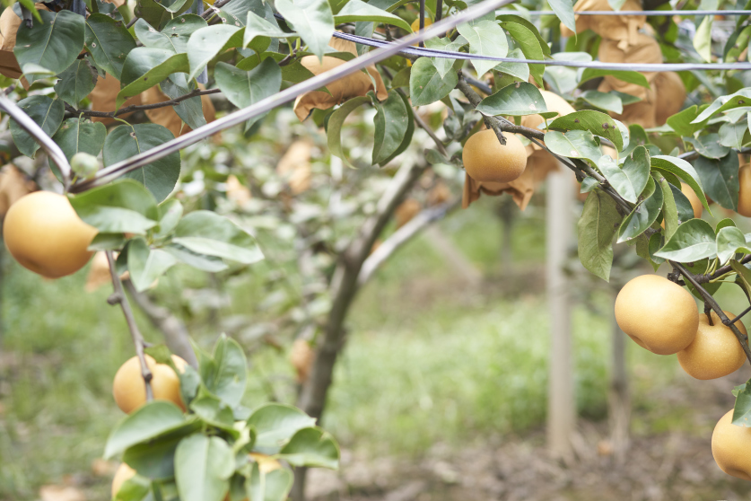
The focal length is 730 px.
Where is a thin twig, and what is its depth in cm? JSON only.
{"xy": [142, 106], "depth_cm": 75.7}
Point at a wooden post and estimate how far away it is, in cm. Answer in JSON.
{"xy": [560, 315], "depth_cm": 283.0}
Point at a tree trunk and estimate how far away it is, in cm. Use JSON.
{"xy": [338, 315], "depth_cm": 185.7}
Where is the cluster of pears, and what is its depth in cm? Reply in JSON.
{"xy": [701, 359], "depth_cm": 75.1}
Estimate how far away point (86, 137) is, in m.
0.760
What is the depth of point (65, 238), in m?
0.613
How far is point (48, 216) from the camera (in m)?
0.612
